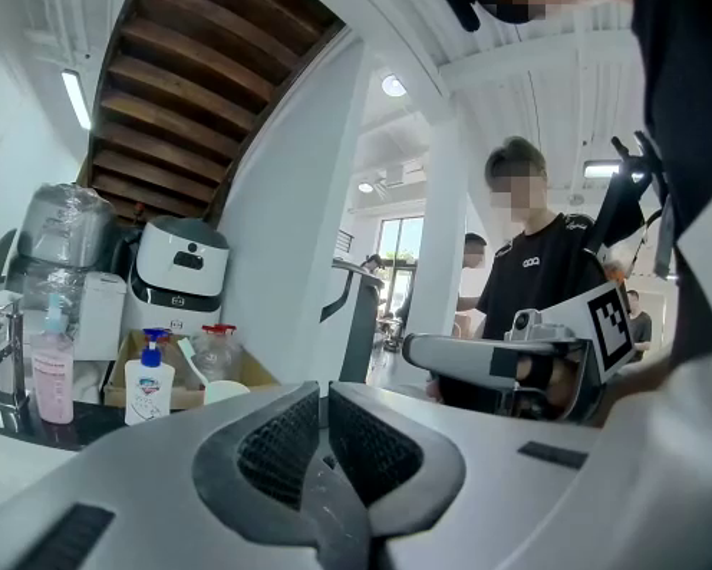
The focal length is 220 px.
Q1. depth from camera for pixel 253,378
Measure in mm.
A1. 882 millimetres

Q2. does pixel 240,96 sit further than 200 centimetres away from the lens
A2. No

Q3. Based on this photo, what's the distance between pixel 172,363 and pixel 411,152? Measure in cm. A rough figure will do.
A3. 546 centimetres

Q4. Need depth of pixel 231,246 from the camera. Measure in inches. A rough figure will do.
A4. 58 inches

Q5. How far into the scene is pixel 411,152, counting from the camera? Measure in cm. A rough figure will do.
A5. 448 centimetres

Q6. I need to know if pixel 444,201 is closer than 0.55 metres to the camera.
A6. No

